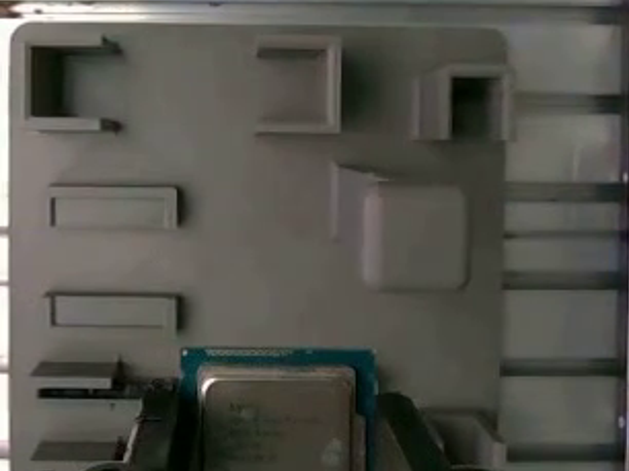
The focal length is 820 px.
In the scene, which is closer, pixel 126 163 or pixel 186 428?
pixel 186 428

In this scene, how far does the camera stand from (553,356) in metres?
0.39

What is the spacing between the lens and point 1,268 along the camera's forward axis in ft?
1.18

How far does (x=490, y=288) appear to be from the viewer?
373mm

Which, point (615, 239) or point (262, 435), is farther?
point (615, 239)

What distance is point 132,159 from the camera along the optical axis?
350 mm

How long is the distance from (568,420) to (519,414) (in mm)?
23

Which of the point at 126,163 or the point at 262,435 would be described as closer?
the point at 262,435

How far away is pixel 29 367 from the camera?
0.36 meters

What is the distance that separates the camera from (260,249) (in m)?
0.36

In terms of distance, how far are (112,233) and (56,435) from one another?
0.09 meters

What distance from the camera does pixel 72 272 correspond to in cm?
35.3

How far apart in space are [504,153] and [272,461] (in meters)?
0.24

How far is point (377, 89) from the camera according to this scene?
1.169 feet

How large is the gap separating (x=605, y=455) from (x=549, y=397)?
37 mm

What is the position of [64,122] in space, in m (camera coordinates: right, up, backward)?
(-0.097, 0.044, -0.308)

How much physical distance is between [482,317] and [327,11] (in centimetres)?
15.2

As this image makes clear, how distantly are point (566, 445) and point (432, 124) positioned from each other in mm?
165

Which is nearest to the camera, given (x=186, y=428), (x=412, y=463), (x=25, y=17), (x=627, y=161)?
(x=412, y=463)

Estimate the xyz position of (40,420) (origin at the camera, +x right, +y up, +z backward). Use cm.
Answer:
(-12.2, -8.2, -36.2)

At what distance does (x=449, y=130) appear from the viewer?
321 mm

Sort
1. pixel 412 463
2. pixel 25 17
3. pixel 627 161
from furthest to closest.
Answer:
pixel 627 161 > pixel 25 17 > pixel 412 463

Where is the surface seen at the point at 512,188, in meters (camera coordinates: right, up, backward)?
(0.088, 0.022, -0.374)
